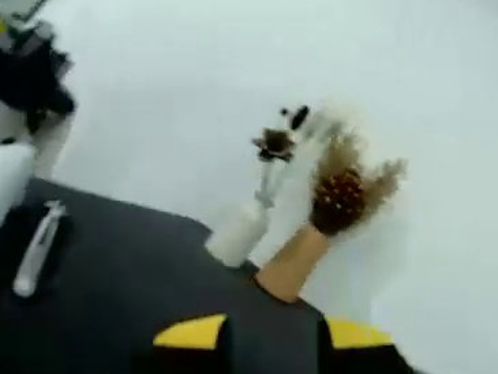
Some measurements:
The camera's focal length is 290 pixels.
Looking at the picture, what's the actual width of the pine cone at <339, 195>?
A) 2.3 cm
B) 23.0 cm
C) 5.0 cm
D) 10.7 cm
D
